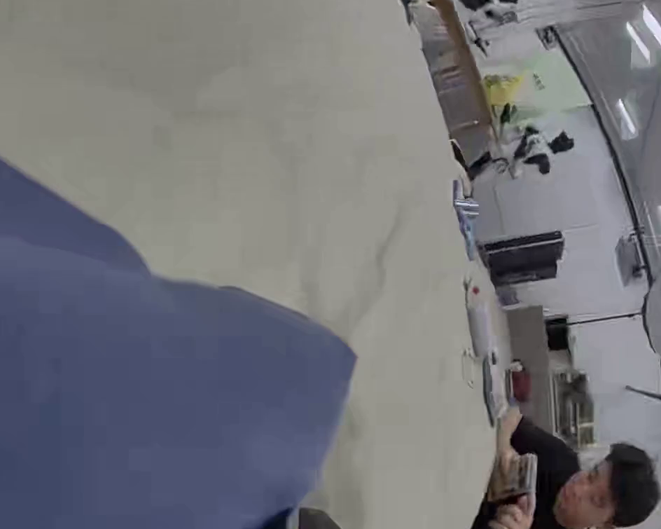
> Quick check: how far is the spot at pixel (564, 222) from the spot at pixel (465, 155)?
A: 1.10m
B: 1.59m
B
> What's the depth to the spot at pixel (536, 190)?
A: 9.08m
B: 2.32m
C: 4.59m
C
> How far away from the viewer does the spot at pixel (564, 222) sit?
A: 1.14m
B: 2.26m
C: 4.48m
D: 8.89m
C
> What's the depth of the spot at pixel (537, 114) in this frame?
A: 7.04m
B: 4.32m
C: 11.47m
B
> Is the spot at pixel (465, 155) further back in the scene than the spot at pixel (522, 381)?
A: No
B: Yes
B
